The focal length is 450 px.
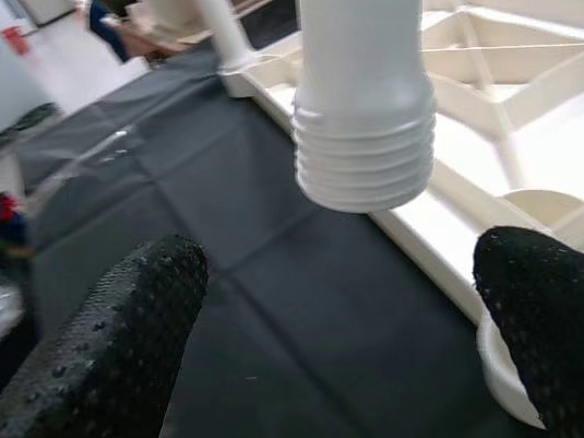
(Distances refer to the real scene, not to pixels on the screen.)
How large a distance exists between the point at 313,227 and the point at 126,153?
305 millimetres

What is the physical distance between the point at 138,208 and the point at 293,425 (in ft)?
0.919

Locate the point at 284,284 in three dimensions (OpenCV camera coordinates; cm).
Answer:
(-0.4, 4.5, 31.1)

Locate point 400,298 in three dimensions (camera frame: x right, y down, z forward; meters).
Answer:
(0.067, 0.048, 0.271)

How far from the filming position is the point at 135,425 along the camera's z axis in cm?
6.7

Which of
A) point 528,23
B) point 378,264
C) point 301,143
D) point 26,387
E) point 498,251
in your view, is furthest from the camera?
point 528,23

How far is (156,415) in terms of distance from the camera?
7.4 cm

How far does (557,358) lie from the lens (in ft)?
0.229

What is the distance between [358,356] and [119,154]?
0.410 m

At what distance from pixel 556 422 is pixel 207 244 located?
31.9 centimetres

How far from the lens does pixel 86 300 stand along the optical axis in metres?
0.071

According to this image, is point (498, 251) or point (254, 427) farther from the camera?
point (254, 427)

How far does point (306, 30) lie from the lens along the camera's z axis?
0.137 meters

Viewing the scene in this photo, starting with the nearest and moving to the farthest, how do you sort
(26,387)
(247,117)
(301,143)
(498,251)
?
(26,387) → (498,251) → (301,143) → (247,117)

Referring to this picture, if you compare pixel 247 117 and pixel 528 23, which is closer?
pixel 528 23

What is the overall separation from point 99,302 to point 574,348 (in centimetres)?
7.3

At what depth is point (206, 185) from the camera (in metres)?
0.431

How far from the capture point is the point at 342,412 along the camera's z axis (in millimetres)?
235

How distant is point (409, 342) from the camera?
0.249m

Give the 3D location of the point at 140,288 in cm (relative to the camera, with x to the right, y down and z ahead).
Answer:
(-2.5, 1.2, 7.6)

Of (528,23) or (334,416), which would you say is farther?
(528,23)

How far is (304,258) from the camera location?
1.060 ft

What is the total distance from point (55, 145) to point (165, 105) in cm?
17.3
